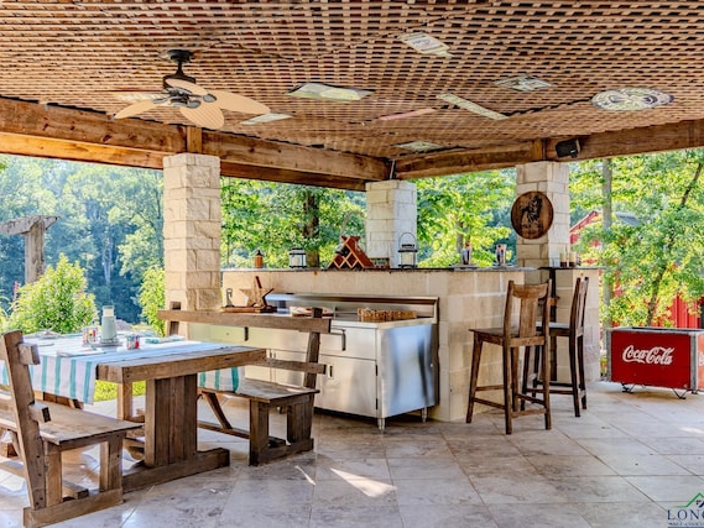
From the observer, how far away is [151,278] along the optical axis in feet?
33.1

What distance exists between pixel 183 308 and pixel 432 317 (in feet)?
7.60

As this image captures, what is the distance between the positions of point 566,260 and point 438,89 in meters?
2.91

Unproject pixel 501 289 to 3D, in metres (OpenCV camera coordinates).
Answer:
(1.30, 0.23, 5.66)

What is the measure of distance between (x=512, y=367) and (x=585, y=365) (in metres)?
2.32

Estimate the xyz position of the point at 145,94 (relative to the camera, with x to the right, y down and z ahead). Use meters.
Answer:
(-1.58, -1.30, 5.01)

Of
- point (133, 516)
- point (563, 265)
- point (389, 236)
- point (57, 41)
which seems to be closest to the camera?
point (133, 516)

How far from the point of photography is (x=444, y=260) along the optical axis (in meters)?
12.9

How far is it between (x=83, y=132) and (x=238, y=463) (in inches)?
127

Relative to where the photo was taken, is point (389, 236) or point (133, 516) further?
point (389, 236)

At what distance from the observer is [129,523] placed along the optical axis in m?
3.13

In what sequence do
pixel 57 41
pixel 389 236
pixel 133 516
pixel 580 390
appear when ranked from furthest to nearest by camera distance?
1. pixel 389 236
2. pixel 580 390
3. pixel 57 41
4. pixel 133 516

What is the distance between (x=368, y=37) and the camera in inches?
148

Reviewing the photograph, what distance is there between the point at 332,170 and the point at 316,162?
0.25 meters

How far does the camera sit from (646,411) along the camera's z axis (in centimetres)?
554

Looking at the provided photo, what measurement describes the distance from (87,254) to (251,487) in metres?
20.4

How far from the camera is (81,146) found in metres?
6.52

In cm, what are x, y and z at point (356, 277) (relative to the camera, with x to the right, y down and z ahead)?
(4, 12, 584)

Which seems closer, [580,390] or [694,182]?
[580,390]

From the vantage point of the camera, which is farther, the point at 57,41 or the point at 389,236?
the point at 389,236

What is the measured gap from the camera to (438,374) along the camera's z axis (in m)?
5.30

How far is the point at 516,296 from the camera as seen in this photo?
15.6ft

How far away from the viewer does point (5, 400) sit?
339cm
